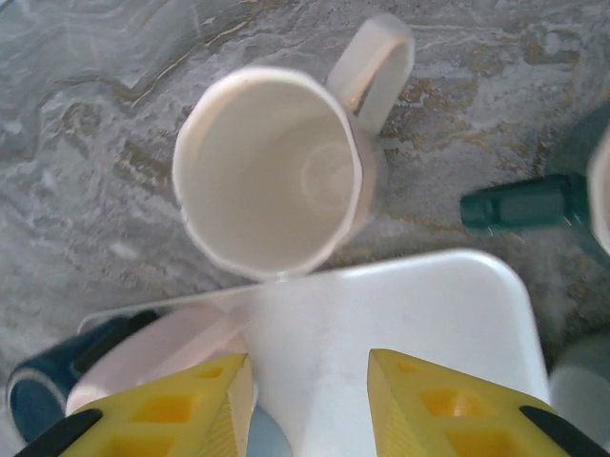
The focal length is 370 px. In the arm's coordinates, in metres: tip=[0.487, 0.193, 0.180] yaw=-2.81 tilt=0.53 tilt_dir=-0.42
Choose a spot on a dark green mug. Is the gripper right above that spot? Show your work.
Dark green mug: pixel (519, 209)
Spot straight below the gripper: (404, 264)
Offset right in the picture ≈ 0.053 m
Offset up in the picture ≈ 0.038 m
Picture right, in the arm's axes = (cos(yaw), sin(yaw)) = (cos(-2.81), sin(-2.81)) = (-0.946, -0.326)
Picture up, in the arm's axes = (-sin(yaw), cos(yaw)) = (0.326, -0.946)
Move = offset right × picture right + offset up × picture up = 0.053 × (-0.946, -0.326) + 0.038 × (0.326, -0.946) = (-0.038, -0.053) m
New position = tip + move = (0.487, 0.193) + (-0.038, -0.053) = (0.449, 0.140) m
Length of the move = √((-0.038)² + (-0.053)²) = 0.065 m
Lined up (within 0.02 m)? 0.065 ≥ 0.02, so no
